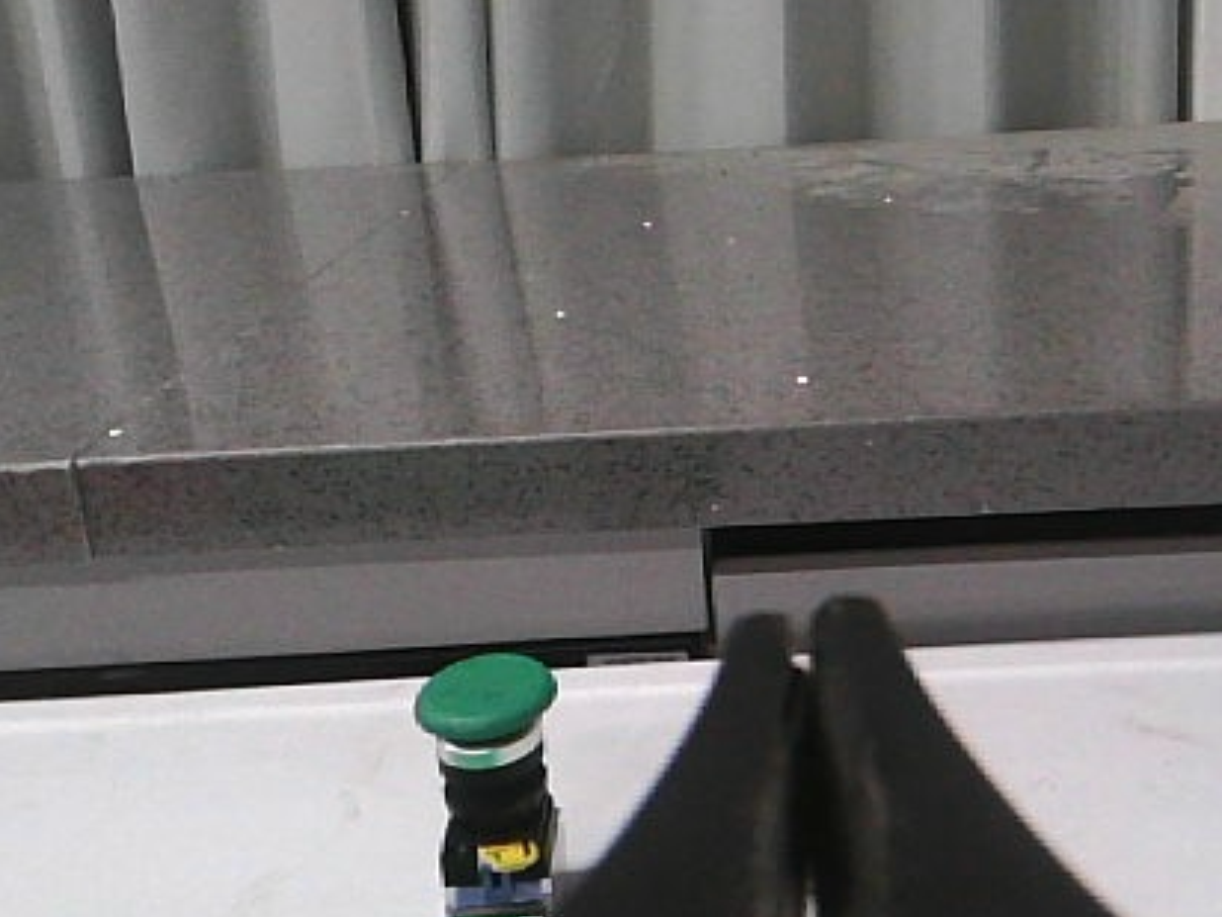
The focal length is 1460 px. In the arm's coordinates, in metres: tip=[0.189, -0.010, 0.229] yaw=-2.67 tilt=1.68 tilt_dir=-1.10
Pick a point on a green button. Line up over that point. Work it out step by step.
Green button: pixel (490, 770)
Where the gripper would land: below the picture
Gap right in the picture ≈ -0.098 m
Gap up in the picture ≈ 0.249 m
Picture right, in the arm's axes = (cos(yaw), sin(yaw)) = (cos(-2.67), sin(-2.67)) = (-0.891, -0.454)
Picture up, in the arm's axes = (-sin(yaw), cos(yaw)) = (0.454, -0.891)
Move = gap right · picture right + gap up · picture up = -0.098 · (-0.891, -0.454) + 0.249 · (0.454, -0.891) = (0.200, -0.177) m
Target = tip + move = (0.189, -0.010) + (0.200, -0.177) = (0.389, -0.187) m
Distance to move = √(0.200² + (-0.177)²) = 0.267 m
Lined up to begin with (within 0.02 m)? 0.267 ≥ 0.02, so no
